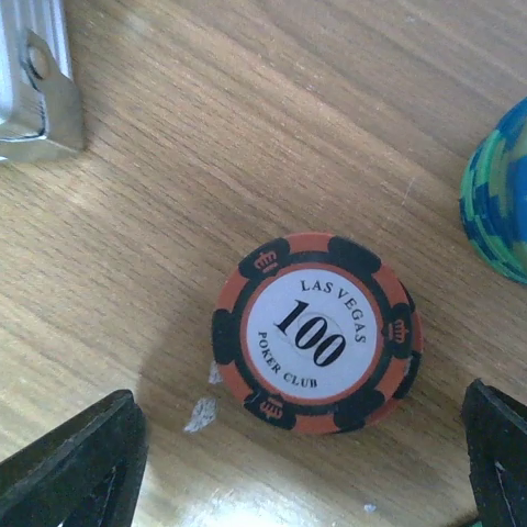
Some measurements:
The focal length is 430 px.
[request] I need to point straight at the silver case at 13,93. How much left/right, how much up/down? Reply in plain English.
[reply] 5.0 cm to the left and 6.6 cm up in the gripper frame.
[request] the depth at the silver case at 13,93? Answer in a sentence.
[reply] It's about 7.2 cm away.
